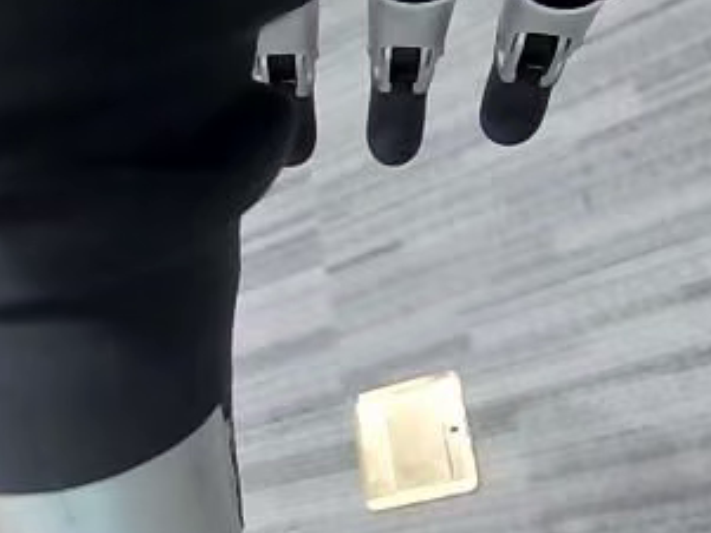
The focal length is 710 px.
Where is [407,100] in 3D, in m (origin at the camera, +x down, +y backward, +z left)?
(-0.041, -0.177, -0.012)

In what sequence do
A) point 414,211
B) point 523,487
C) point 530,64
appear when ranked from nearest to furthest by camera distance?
point 530,64, point 523,487, point 414,211

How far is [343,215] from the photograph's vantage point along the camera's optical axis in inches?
31.78

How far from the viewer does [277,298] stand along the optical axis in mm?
810

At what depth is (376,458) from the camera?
68.7 cm

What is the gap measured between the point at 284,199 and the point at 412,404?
0.306 metres

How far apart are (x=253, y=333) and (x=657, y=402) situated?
42.1 centimetres

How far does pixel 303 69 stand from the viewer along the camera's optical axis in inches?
6.37

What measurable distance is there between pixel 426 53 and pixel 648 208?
0.553 meters

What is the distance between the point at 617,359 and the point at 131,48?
63.1cm

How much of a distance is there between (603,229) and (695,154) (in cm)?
10.1

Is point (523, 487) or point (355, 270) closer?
point (523, 487)

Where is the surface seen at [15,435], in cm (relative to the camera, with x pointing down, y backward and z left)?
(1.2, -5.1, 2.5)

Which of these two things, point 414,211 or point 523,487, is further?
point 414,211

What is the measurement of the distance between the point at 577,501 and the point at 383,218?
1.125 feet

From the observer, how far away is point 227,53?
0.050m

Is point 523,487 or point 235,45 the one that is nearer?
point 235,45

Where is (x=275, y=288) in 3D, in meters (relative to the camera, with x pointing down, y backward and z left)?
(0.025, -0.816, 0.093)

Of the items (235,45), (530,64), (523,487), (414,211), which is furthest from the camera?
(414,211)

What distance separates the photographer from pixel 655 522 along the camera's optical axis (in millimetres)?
570

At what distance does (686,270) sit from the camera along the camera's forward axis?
0.625 meters

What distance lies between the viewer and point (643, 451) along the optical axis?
589 millimetres

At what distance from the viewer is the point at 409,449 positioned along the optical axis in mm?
676
